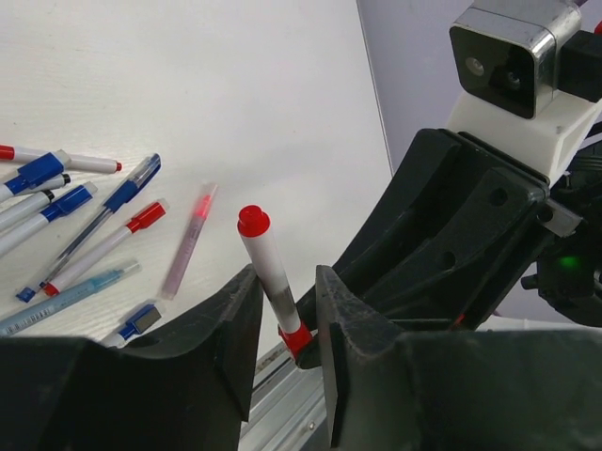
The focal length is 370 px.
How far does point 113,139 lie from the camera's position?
29.2 cm

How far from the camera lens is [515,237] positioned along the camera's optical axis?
15.3cm

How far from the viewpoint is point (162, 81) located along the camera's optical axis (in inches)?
13.14

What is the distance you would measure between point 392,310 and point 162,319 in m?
0.22

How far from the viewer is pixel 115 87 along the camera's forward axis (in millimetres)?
298

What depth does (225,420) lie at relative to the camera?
0.261 feet

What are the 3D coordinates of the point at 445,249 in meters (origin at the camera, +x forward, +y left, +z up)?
(0.156, -0.060, -0.008)

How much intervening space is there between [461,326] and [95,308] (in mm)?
250

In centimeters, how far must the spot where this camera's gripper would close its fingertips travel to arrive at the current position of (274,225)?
28.9

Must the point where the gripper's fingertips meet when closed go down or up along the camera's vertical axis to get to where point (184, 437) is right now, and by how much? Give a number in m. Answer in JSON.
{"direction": "down", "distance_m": 0.019}

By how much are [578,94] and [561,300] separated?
156 mm

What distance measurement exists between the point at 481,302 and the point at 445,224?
0.05 metres

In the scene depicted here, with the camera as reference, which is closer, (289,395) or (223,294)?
(223,294)

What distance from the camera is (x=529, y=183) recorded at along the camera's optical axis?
0.14m

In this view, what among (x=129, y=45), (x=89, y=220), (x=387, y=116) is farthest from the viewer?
(x=387, y=116)

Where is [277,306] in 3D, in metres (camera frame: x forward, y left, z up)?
(0.140, 0.010, -0.029)

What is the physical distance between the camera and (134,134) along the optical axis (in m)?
0.31

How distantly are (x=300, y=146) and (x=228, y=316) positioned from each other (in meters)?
0.43

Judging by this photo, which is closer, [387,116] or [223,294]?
[223,294]

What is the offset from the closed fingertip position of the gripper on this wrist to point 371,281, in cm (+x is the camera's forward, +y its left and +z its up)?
(3.0, -3.9, -0.9)

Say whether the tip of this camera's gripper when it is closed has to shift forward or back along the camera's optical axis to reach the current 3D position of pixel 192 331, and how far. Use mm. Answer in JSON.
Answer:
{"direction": "back", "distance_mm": 69}

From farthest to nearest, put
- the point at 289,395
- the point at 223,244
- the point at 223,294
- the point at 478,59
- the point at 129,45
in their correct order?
the point at 289,395, the point at 223,244, the point at 129,45, the point at 478,59, the point at 223,294

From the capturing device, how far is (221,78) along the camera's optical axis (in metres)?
0.39

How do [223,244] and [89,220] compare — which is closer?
[89,220]

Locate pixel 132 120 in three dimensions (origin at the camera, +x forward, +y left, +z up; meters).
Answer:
(0.307, 0.144, 0.092)

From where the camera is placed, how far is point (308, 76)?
0.52 meters

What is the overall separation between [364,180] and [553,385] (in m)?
0.61
